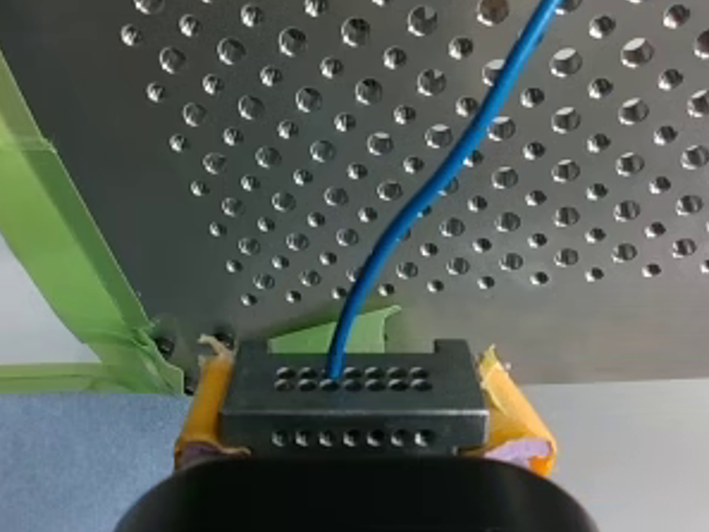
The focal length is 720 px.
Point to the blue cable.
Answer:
(440,177)

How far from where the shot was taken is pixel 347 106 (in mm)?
239

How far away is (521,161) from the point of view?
0.25 metres

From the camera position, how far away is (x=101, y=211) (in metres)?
0.28

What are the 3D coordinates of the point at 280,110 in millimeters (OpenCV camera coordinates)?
(-25, -52, 242)

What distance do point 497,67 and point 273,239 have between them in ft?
0.36

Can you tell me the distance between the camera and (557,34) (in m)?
0.22

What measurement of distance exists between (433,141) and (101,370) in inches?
8.69

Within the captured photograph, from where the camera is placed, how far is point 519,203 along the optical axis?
26.0 centimetres

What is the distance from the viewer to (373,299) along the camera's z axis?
30.2cm

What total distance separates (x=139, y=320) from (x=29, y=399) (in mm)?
115

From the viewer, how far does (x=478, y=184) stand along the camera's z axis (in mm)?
256

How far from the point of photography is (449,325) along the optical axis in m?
0.31

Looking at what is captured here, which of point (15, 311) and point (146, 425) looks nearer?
point (15, 311)

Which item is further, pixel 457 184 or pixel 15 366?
pixel 15 366

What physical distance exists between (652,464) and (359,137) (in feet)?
0.82

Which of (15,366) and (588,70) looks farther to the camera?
(15,366)

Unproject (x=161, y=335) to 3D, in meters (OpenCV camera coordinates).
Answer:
(-0.090, 0.032, 0.334)
